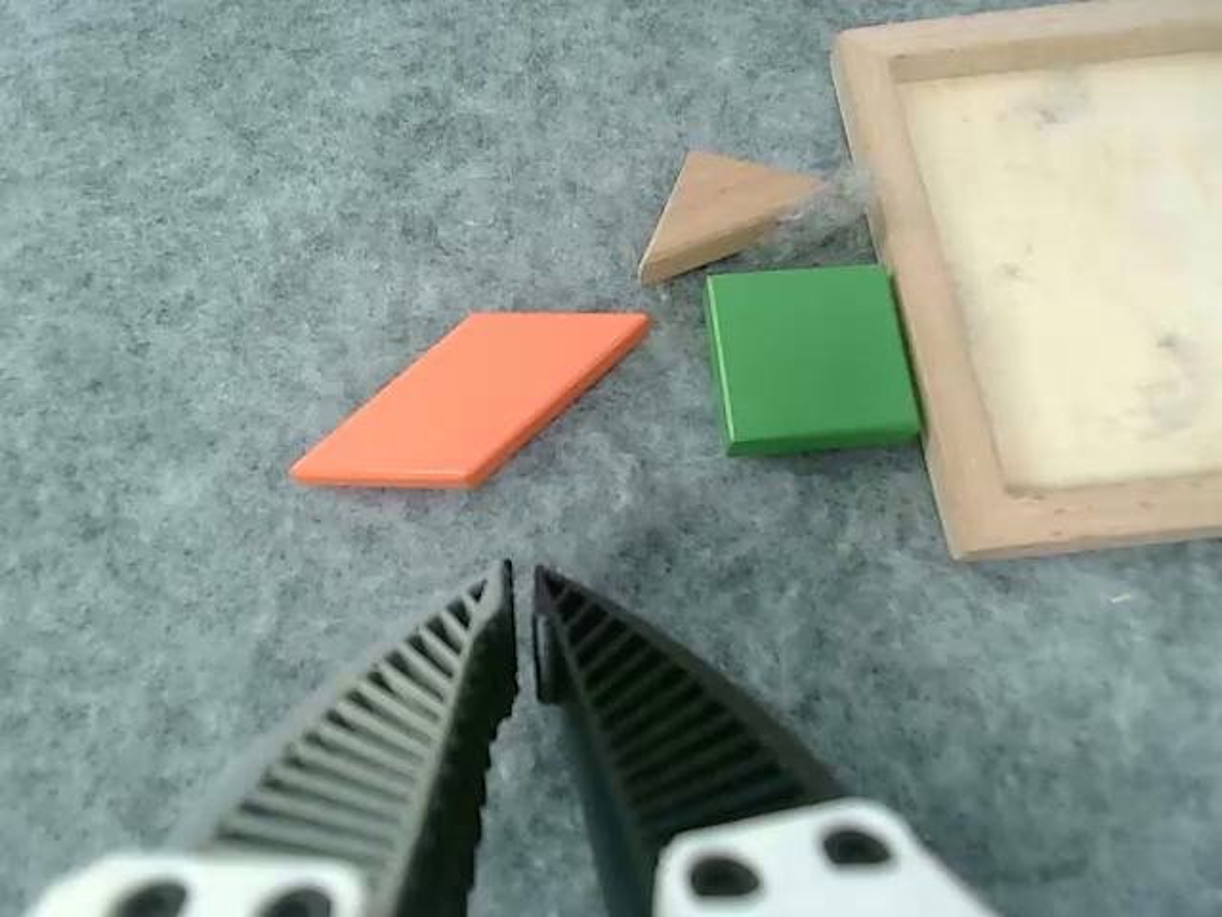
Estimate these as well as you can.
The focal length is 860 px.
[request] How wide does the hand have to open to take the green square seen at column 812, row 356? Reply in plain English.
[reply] Width-wise, the green square seen at column 812, row 356 comes in at 3.4 cm.
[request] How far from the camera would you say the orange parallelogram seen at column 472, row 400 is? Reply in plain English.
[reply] By my estimate, the orange parallelogram seen at column 472, row 400 is 15.7 cm from the camera.
